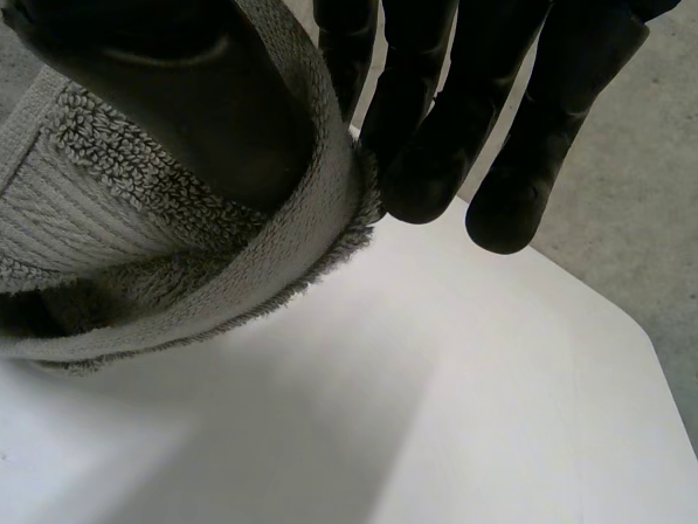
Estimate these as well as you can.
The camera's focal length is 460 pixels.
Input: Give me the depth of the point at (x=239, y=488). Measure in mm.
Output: 180 mm
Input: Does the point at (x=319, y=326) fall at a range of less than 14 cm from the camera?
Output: no
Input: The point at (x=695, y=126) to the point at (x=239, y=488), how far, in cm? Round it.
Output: 62 cm
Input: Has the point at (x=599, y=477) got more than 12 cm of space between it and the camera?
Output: yes
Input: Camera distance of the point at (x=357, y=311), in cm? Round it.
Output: 31 cm
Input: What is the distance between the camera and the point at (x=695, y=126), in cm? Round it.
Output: 53 cm
